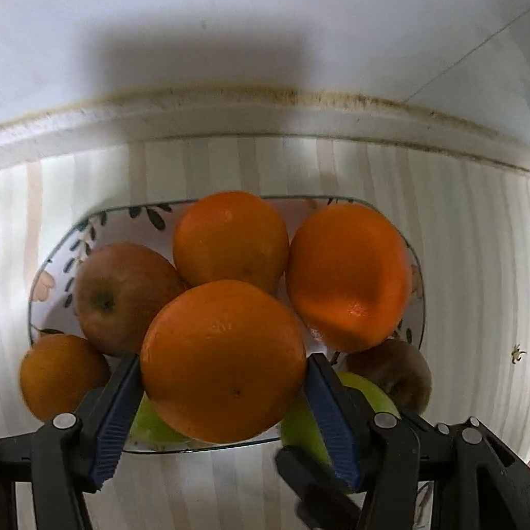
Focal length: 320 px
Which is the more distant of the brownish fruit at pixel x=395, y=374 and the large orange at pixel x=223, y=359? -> brownish fruit
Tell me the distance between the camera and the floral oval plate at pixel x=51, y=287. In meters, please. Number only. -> 0.179
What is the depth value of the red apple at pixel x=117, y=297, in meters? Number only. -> 0.140
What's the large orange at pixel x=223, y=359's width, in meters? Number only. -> 0.059
